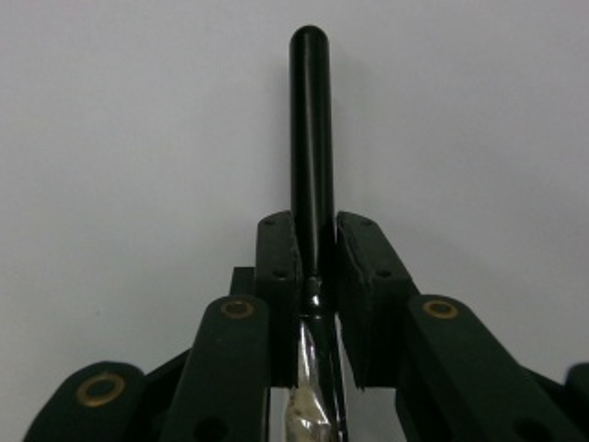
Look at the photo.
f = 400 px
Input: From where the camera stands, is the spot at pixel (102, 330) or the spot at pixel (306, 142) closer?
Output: the spot at pixel (306, 142)
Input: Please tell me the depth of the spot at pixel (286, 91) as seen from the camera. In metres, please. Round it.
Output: 0.13 m
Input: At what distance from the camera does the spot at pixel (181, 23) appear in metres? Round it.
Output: 0.14 m
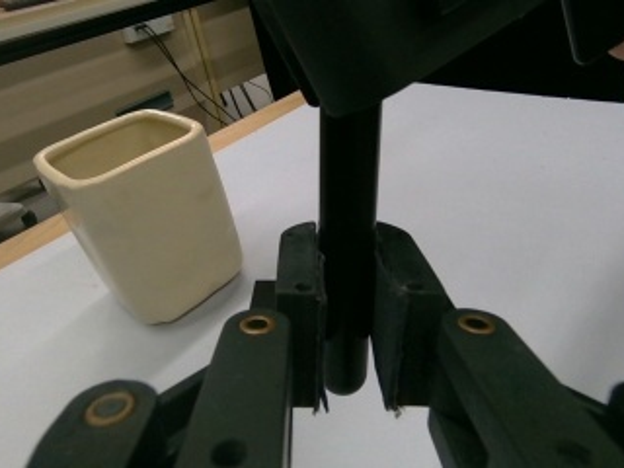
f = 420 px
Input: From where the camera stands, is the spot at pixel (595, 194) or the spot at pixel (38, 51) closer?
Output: the spot at pixel (595, 194)
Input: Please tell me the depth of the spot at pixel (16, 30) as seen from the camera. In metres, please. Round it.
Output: 1.06 m
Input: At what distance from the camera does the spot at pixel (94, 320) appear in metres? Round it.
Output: 0.28 m
